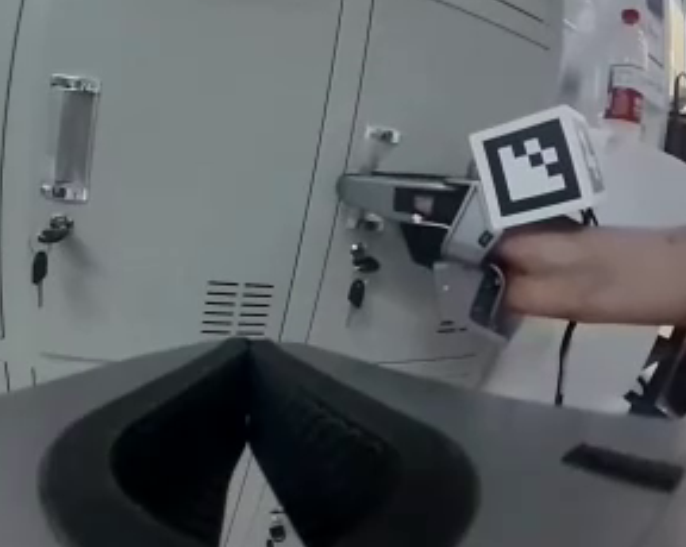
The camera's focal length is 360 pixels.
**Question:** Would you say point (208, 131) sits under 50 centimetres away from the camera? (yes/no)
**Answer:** yes

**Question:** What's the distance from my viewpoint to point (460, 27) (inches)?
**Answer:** The camera is 13.2 inches from point (460, 27).

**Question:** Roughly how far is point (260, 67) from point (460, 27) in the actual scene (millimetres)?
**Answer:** I get 232 millimetres.

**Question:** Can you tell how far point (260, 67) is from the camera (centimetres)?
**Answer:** 26.8 centimetres, roughly.

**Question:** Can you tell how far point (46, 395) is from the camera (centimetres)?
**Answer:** About 5.9 centimetres from the camera.

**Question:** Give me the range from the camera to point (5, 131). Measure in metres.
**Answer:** About 0.196 metres.

